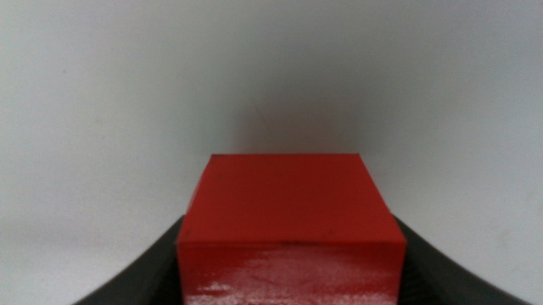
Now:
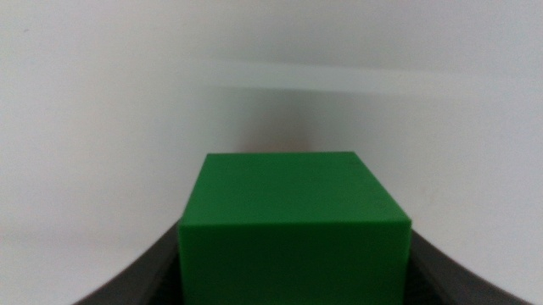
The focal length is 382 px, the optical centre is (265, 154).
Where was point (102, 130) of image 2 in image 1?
[16, 41]
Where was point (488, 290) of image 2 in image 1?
on the gripper
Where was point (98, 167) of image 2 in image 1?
[16, 104]
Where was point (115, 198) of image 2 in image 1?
[48, 156]
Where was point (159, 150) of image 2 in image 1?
[117, 83]
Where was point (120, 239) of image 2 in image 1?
[61, 217]
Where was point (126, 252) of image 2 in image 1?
[71, 236]
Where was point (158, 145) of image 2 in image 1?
[114, 74]
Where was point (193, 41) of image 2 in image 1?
out of view
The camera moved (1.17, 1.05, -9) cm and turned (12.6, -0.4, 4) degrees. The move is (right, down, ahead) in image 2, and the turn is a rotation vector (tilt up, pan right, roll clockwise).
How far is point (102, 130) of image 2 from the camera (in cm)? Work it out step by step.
Same point in image 1: (16, 41)
Lens distortion: small
With the camera's turn undone = (16, 41) rotated by (-12.6, 0.4, -4) degrees = (24, 145)
Disparity in x = 24 - 102 = -78 px
Pixels from centre = 24 - 265 = -241 px
Depth = (focal length * move right - pixels from centre * move ahead) / disparity = (382 * 1.17 - (-241) * (-9)) / (-78) = (446.94 - 2169) / (-78) = -1722.06 / (-78) = 22.1 cm
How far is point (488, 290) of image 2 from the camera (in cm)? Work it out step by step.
Same point in image 1: it moves with the camera, so can't triangulate
Depth by eye: about 8.2 cm
